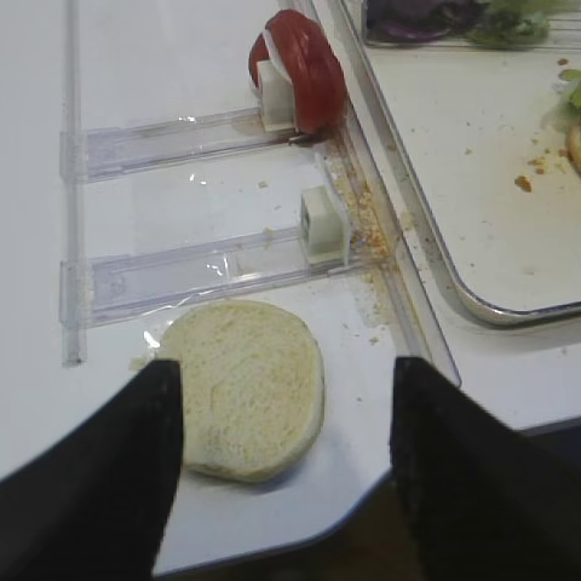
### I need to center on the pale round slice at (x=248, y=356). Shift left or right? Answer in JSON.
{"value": "left"}

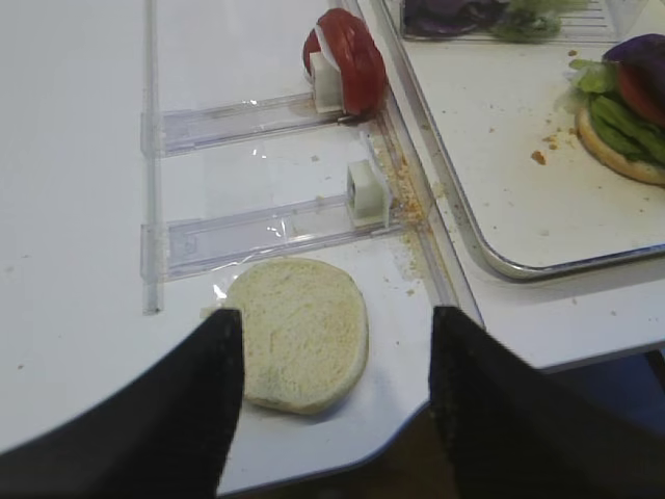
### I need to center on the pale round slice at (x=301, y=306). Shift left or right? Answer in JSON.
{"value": "left"}

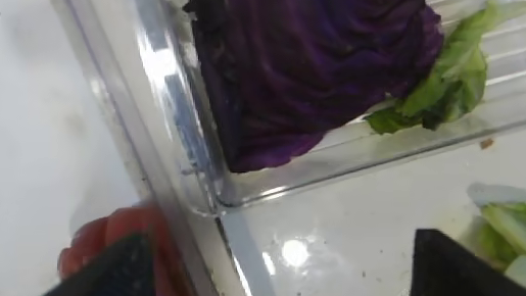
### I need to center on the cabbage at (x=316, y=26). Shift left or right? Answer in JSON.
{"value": "right"}

